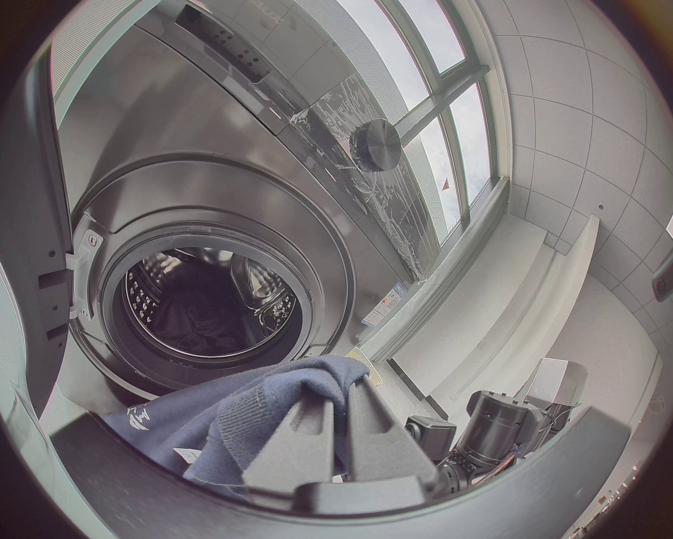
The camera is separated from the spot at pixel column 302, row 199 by 182 millimeters.
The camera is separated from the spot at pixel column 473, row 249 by 1841 millimeters.
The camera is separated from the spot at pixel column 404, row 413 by 1358 millimeters.
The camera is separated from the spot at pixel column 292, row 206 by 183 millimeters.
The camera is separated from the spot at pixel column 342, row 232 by 224 millimeters.
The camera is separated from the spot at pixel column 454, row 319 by 1972 millimeters.
